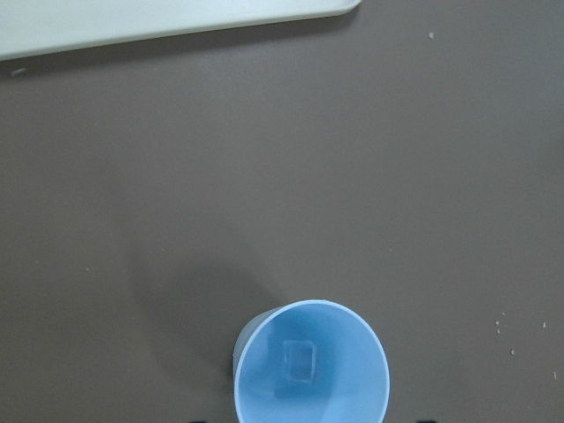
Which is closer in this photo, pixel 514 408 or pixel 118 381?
pixel 118 381

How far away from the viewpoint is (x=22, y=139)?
25.5 cm

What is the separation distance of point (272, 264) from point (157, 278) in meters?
0.07

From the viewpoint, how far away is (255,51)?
0.30m

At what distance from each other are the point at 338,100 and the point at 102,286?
0.687ft

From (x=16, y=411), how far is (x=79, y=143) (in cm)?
16.1

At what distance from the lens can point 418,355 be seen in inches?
11.54

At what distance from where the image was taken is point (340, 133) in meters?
0.31

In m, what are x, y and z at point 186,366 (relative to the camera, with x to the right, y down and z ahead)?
(-0.060, 0.097, 0.256)

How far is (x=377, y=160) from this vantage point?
0.31 meters

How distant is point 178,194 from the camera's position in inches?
10.71

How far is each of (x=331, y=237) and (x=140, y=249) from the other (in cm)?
12.9

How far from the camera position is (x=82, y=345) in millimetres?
244

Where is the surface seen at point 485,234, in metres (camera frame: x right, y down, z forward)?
(0.160, 0.018, 0.323)

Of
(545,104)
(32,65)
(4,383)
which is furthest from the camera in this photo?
(545,104)

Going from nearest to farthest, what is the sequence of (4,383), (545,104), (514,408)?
1. (4,383)
2. (514,408)
3. (545,104)

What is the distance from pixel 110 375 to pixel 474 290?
0.26 meters

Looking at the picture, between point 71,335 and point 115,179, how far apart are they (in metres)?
0.10

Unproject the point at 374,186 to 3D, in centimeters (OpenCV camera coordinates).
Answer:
(6.9, -1.8, 30.7)

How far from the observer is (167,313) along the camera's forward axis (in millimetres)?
258

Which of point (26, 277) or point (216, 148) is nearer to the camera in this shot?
point (26, 277)

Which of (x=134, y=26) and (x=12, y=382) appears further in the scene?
(x=134, y=26)

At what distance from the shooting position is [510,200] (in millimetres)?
334
